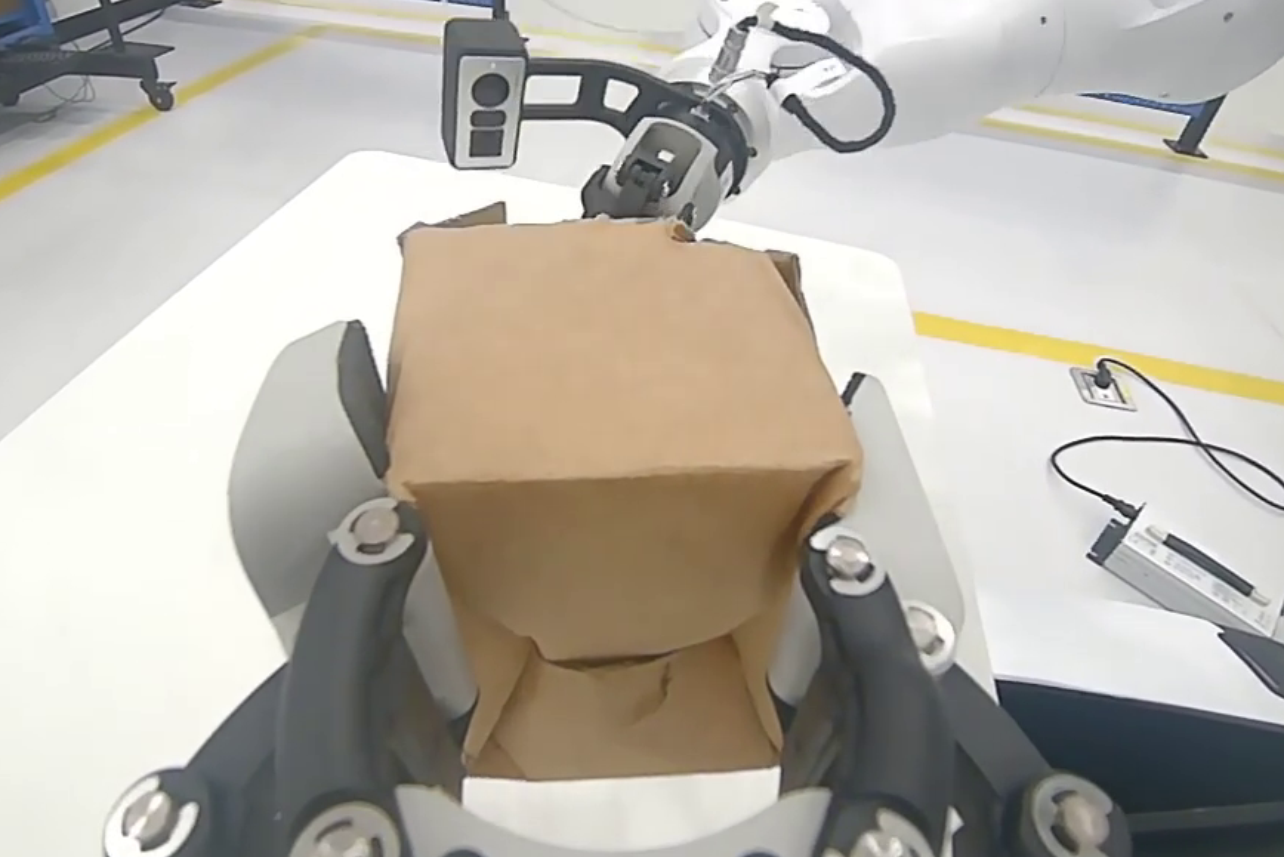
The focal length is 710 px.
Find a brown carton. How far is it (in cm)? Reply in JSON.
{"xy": [624, 438], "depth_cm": 10.7}
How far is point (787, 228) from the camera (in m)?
2.055
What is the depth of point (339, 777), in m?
0.067
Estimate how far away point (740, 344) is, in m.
0.119
